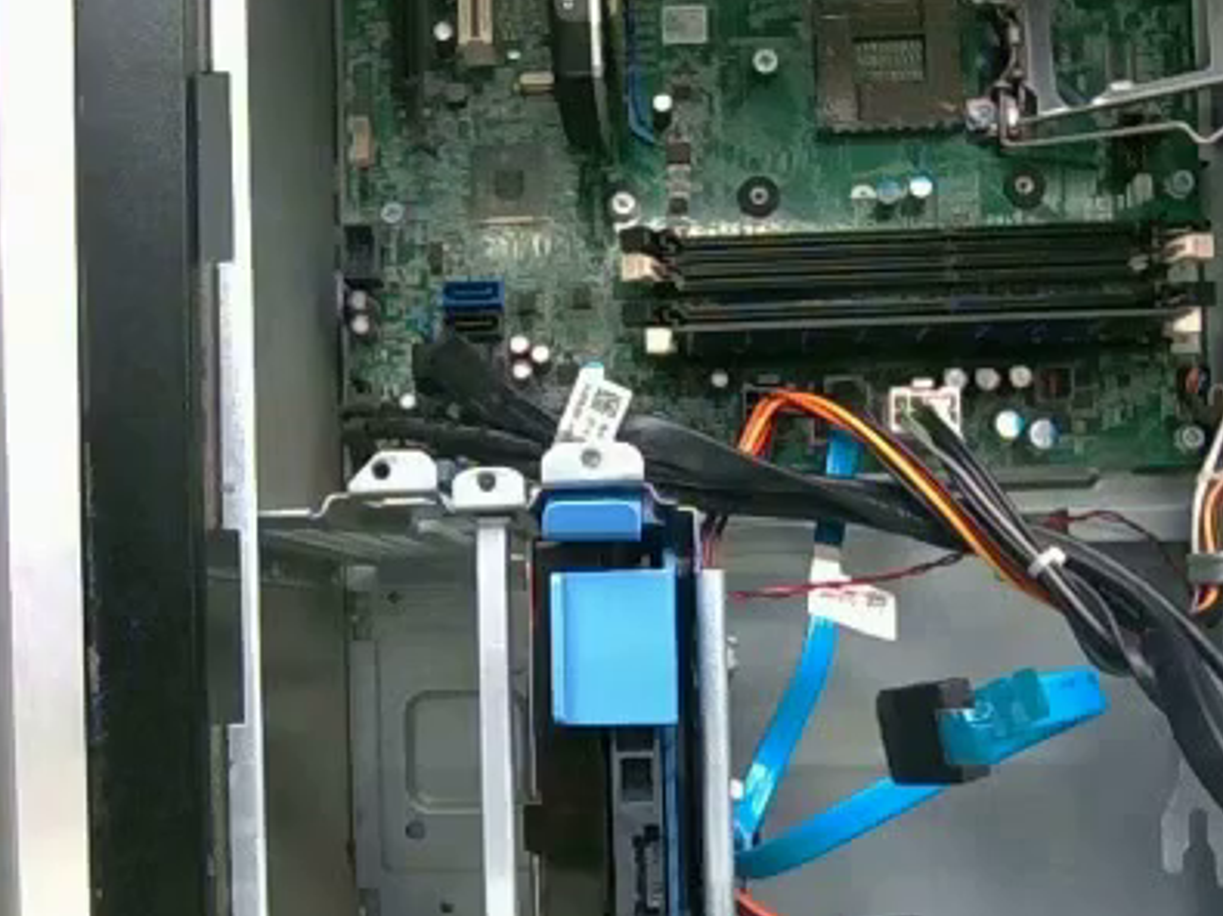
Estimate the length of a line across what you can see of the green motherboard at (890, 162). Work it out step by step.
Actual size ≈ 24.0 cm
Endpoints: (345, 162), (1196, 162)
Apparent size = 1196 - 345 = 851 px
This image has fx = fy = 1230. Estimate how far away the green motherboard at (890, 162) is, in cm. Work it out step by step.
Distance from the camera = focal length · actual size / apparent size = 1230 · 24.0 / 851 = 34.7 cm
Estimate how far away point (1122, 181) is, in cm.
34.4
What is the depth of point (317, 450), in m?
0.323
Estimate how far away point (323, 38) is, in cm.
34.7
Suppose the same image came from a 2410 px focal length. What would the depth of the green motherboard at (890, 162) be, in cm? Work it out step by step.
Distance from the camera = focal length · actual size / apparent size = 2410 · 24.0 / 851 = 68.0 cm
